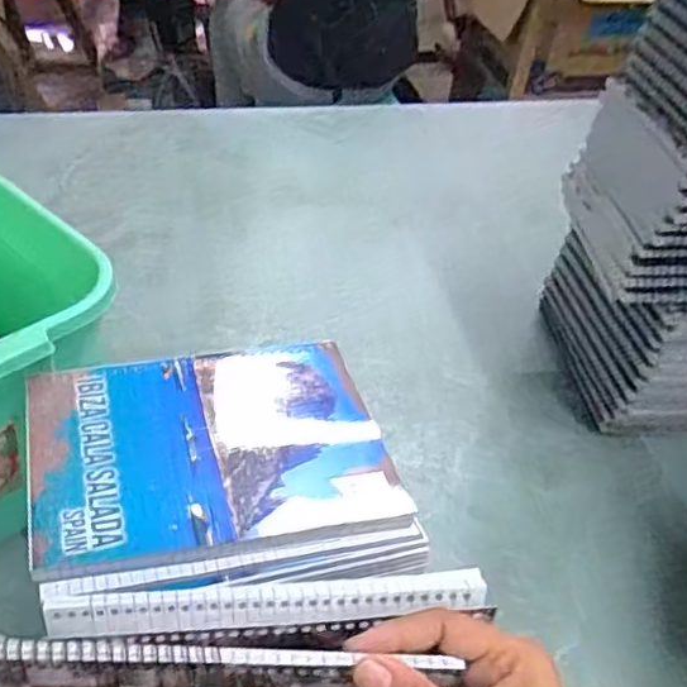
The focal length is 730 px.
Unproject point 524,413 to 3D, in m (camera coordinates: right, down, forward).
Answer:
(0.158, 0.068, 0.698)

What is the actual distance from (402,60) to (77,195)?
1.12 meters

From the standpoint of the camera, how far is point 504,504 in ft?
2.00

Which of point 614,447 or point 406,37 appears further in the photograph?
point 406,37

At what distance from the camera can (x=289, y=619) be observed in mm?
313

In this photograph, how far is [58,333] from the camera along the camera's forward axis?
43.4 cm

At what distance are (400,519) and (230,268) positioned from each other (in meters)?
0.51

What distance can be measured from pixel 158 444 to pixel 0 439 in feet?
0.44

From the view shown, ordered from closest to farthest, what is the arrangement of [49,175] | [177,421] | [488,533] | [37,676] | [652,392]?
[37,676] < [177,421] < [488,533] < [652,392] < [49,175]

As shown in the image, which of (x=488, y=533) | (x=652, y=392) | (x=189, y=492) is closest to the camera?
(x=189, y=492)

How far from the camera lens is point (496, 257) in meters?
0.89

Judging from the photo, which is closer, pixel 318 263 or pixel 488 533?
pixel 488 533

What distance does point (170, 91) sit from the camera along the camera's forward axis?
7.637 ft

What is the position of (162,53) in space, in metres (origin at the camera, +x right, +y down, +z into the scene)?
(-0.572, -0.877, 2.349)

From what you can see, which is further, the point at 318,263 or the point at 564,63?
the point at 564,63

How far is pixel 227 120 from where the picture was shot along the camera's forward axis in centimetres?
116.5

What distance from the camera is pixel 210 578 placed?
1.154 feet

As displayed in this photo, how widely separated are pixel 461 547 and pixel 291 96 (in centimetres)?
145.4

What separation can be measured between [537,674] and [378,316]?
515 millimetres

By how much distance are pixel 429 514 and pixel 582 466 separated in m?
0.15

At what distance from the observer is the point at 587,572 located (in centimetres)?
56.7

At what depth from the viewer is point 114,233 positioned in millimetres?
877

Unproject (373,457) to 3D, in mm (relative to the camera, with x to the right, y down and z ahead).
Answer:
(15, 64, 403)
